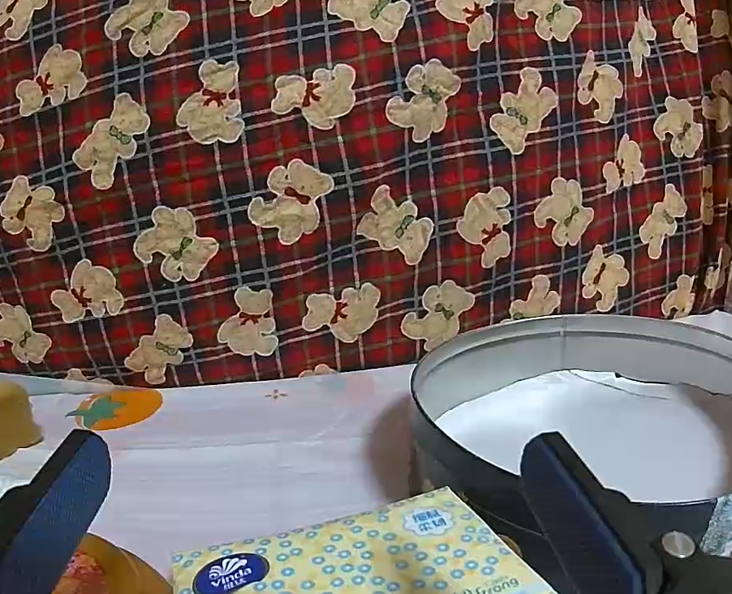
Operator: What's the z-distance of the round dark tin at (609, 423) from the camera? [inches] Digits only.
Robot: 13.6
Operator: What's the z-distance of the point at (204, 499) from the camera? [inches] Digits only.
Robot: 11.8
Operator: What's the z-distance of the point at (126, 586) from the camera? [inches] Digits only.
Robot: 6.0
Operator: What's the z-distance of the point at (200, 99) from the camera? [inches] Digits only.
Robot: 15.4
